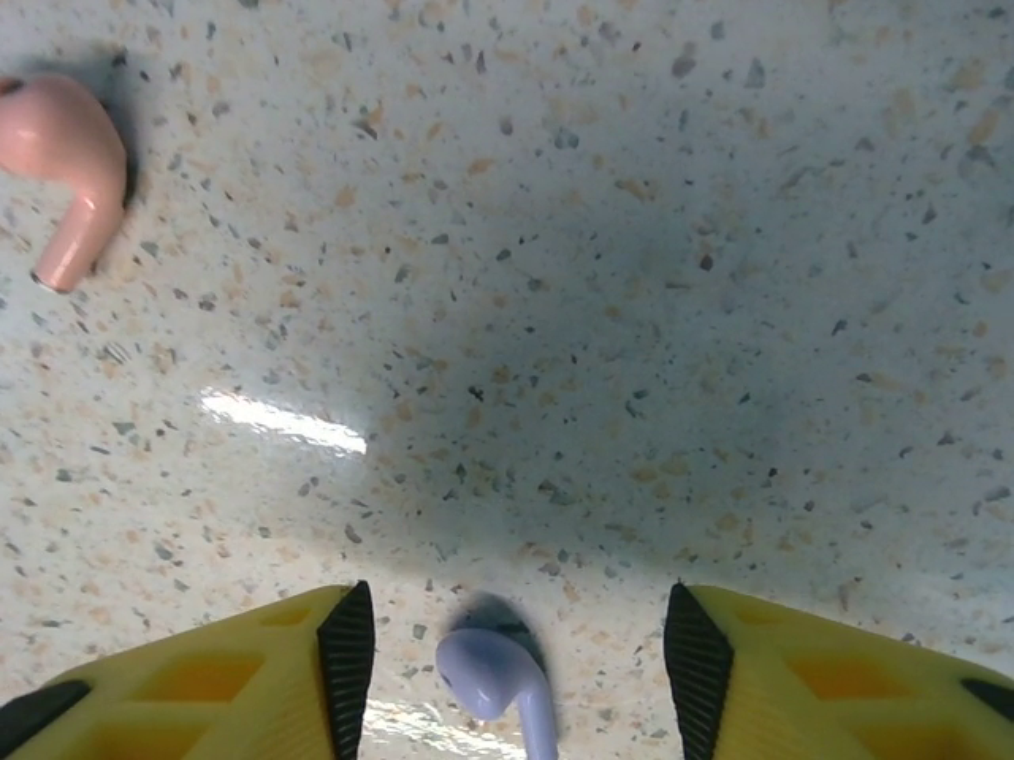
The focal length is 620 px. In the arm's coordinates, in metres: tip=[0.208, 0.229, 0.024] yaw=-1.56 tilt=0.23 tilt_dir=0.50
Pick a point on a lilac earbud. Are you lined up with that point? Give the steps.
Lilac earbud: at (487, 668)
Spot straight below the gripper: (527, 562)
Gap right in the image ≈ -0.007 m
Gap up in the image ≈ -0.017 m
Image right, in the arm's axes = (cos(yaw), sin(yaw)) = (cos(-1.56), sin(-1.56)) = (0.011, -1.000)
Image up, in the arm's axes = (-sin(yaw), cos(yaw)) = (1.000, 0.011)
Move = gap right × image right + gap up × image up = -0.007 × (0.011, -1.000) + (-0.017) × (1.000, 0.011) = (-0.017, 0.007) m
New position = tip + move = (0.208, 0.229) + (-0.017, 0.007) = (0.191, 0.236) m
Length of the move = √((-0.017)² + 0.007²) = 0.018 m
Lined up (within 0.02 m)? 0.018 < 0.02, so yes
